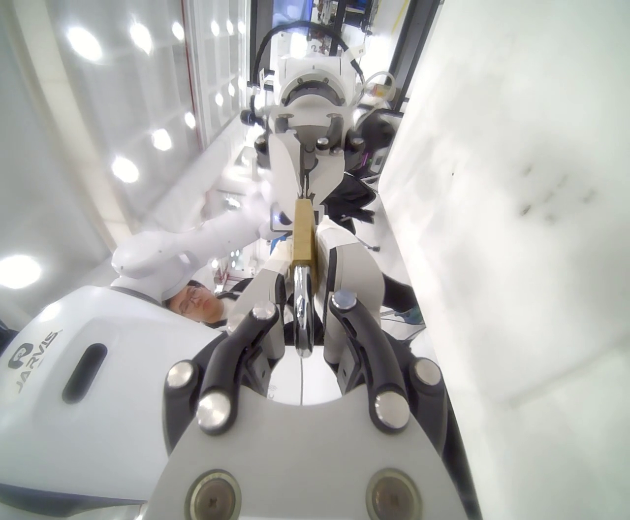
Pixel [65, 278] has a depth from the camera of 276 cm.
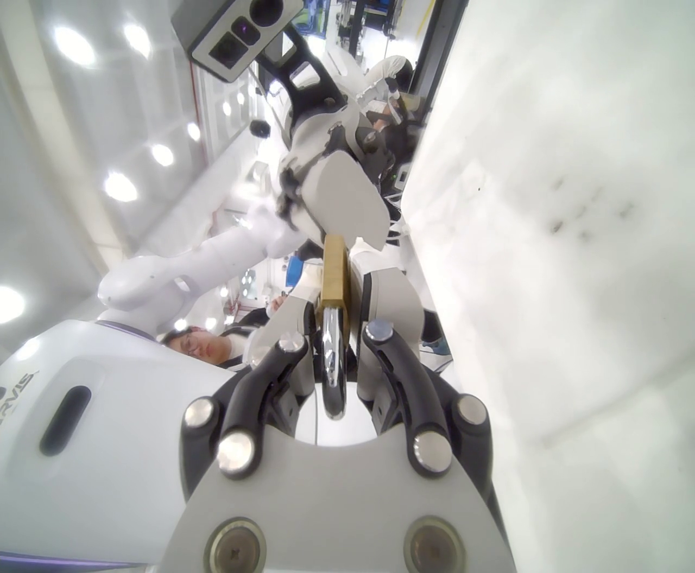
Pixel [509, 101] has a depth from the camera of 25 cm.
